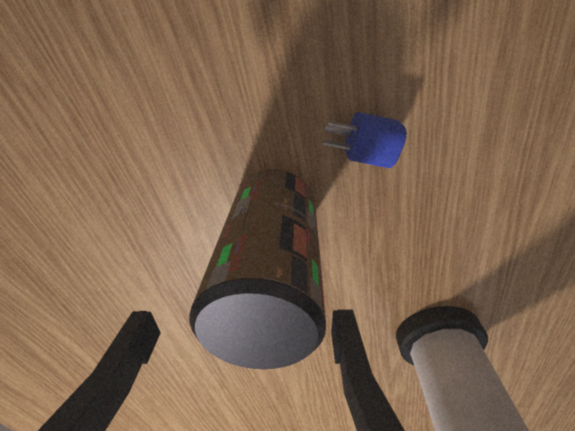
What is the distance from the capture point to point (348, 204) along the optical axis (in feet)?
0.762

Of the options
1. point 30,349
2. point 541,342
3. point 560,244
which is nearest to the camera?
point 560,244

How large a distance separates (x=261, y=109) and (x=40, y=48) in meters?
0.144

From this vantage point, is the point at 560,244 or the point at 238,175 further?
the point at 560,244

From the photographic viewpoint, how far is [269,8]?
163mm

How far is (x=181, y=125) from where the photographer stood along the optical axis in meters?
0.202

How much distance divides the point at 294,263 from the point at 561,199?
0.234 m

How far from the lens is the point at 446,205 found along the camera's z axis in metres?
0.229

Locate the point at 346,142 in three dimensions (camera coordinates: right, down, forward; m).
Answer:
(0.041, -0.052, 0.198)

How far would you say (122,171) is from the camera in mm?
224

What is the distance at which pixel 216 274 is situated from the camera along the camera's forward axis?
0.421 ft

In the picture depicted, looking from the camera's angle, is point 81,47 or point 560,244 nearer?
point 81,47

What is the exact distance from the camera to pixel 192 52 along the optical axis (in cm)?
17.7

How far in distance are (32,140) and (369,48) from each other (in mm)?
251

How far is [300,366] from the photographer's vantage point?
0.367 m

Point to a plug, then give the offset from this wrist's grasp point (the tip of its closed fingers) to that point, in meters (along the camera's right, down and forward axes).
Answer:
(370, 139), offset (0.070, -0.093, 0.043)

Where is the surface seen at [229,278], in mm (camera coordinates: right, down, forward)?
(-25, 27, 121)

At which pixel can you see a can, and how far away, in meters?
(264, 277), 0.119 meters

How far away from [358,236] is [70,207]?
25.3cm
